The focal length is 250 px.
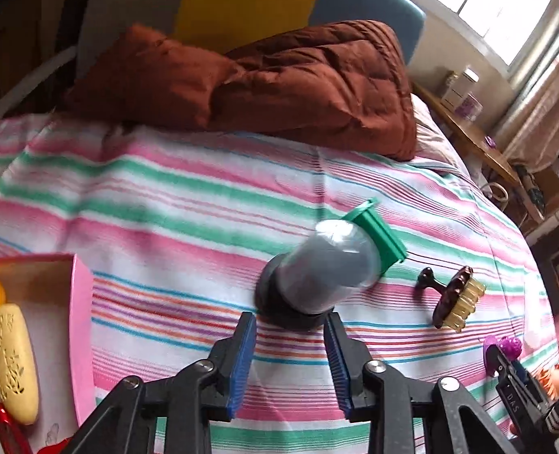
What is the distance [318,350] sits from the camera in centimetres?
15.1

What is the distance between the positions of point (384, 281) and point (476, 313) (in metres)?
0.154

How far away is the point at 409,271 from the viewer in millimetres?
220

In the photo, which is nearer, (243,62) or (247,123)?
(247,123)

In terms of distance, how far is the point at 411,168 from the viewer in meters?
0.331

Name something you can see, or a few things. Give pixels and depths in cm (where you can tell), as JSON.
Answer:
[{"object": "brown quilt", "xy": [254, 78], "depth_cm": 23.2}, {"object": "pink-rimmed tray", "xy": [82, 318], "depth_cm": 10.1}, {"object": "grey clear-capped jar", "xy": [319, 275]}]

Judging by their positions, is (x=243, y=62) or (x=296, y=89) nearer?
(x=296, y=89)

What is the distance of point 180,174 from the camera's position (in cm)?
20.2

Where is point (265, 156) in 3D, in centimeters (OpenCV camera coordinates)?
(-1.4, -7.1, 24.7)

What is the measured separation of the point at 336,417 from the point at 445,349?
0.137 meters

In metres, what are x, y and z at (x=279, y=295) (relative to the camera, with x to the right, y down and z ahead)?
(0.000, 0.045, 0.163)

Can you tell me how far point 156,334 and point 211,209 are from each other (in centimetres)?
10.3

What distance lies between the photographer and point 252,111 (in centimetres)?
23.7

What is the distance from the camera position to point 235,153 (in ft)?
0.776

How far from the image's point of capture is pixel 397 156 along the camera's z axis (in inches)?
13.44

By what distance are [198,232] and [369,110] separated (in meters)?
0.273

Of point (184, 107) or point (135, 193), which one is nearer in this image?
point (135, 193)

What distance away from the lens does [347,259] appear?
12.1cm
